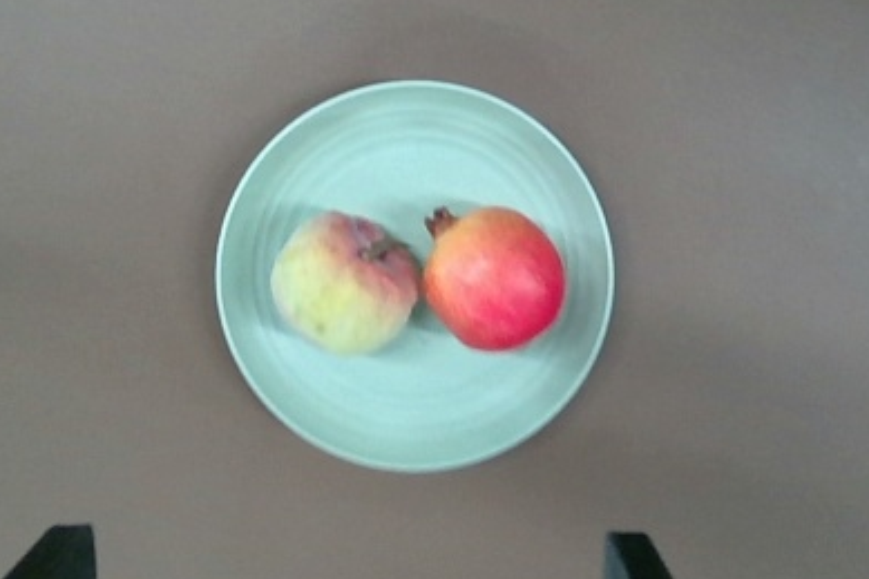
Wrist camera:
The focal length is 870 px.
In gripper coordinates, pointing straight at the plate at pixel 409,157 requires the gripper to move up.
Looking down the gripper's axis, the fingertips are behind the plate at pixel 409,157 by 34.8 cm.
